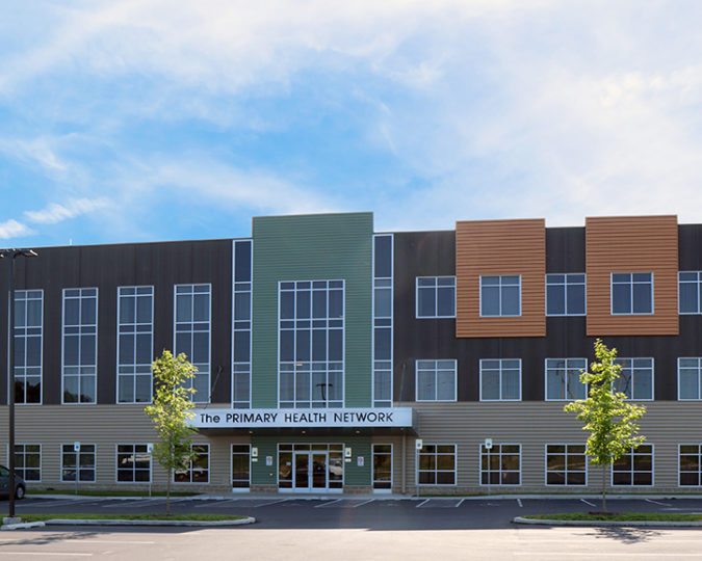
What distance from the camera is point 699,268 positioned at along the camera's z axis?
40531 millimetres

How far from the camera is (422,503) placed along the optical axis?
118 feet

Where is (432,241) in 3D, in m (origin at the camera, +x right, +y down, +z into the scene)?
(3.92, -1.88, 42.47)

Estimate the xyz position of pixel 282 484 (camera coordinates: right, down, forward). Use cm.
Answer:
(-334, 993, 4272)

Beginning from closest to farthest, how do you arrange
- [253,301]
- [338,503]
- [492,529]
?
1. [492,529]
2. [338,503]
3. [253,301]

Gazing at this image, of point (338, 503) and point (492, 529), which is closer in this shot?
point (492, 529)

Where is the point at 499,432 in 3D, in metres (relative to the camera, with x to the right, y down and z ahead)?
(6.96, 7.13, 41.12)

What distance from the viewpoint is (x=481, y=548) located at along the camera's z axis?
66.7 feet

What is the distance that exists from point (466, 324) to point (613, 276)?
23.5 feet

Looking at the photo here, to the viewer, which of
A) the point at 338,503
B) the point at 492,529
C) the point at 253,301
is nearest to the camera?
the point at 492,529

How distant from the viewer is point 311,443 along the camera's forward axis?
1679 inches

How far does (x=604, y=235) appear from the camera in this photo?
135 feet

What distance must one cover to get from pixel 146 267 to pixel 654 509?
26903mm

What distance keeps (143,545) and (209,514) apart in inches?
319

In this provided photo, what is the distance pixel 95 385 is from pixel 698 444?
29.4 metres

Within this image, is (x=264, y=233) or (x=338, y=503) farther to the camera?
(x=264, y=233)

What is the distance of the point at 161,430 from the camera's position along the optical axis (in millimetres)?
29750

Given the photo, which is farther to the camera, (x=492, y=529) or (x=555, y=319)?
(x=555, y=319)

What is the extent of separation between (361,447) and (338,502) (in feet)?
17.3

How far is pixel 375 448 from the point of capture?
4212cm

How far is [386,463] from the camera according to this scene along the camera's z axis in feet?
137

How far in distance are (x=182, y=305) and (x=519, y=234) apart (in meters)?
17.1

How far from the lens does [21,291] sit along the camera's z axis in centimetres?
4653
